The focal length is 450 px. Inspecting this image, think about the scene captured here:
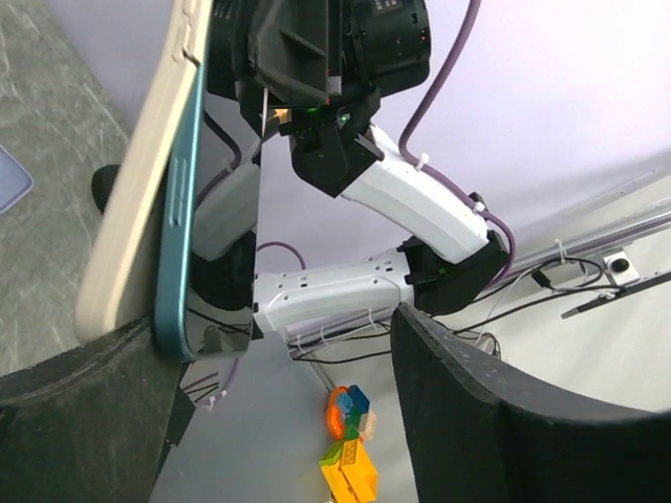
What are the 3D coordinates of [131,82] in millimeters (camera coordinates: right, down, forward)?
(-338, -280, 726)

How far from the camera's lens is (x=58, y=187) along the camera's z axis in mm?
534

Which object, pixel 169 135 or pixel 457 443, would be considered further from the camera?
pixel 169 135

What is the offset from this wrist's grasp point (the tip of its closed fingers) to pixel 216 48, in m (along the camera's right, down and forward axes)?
(-0.030, -0.096, 0.021)

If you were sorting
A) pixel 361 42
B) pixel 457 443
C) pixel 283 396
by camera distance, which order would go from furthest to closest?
pixel 283 396
pixel 361 42
pixel 457 443

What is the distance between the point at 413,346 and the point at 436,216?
34.9 cm

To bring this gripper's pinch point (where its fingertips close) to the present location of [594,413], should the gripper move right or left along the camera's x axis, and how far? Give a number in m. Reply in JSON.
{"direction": "right", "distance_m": 0.050}

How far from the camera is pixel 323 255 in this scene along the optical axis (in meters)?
0.87

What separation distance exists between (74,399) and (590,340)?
125.4 centimetres

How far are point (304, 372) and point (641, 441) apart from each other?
3.129 ft

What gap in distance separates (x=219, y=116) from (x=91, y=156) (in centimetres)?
55.4

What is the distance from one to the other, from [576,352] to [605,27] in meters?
0.76

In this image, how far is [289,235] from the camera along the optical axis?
33.73 inches

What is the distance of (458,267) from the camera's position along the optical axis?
0.50 meters

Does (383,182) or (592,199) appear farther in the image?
(592,199)

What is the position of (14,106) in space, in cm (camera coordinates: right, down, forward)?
(-38.9, -17.6, 51.9)

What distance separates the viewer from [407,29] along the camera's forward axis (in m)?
0.31

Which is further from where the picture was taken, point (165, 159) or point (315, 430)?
point (315, 430)

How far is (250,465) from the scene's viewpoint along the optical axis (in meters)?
0.67

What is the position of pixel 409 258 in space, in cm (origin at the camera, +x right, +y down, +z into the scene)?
(8.7, 0.8, 54.6)

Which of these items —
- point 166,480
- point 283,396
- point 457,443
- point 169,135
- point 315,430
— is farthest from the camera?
point 315,430

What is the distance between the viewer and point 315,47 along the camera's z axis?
0.22m

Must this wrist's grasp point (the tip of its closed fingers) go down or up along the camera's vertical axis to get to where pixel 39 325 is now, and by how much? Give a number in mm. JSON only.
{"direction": "down", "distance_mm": 57}

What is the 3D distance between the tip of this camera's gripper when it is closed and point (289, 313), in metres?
0.40

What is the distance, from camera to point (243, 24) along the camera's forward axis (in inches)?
7.17

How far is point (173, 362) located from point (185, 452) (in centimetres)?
50.3

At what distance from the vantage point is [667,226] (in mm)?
764
